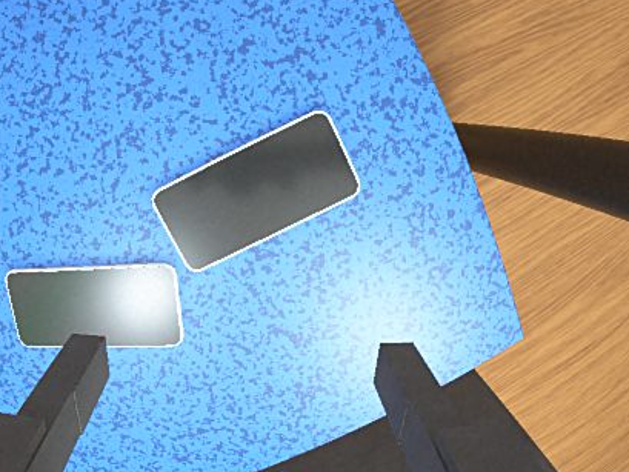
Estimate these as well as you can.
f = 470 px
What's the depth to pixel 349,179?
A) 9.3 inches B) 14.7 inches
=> B
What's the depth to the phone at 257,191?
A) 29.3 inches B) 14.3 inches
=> B
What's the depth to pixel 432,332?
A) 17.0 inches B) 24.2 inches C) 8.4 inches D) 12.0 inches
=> A
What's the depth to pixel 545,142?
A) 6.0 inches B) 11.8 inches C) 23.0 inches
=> C
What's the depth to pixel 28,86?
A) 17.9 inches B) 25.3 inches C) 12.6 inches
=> C
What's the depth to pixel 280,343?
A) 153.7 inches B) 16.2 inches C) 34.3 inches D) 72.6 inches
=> B
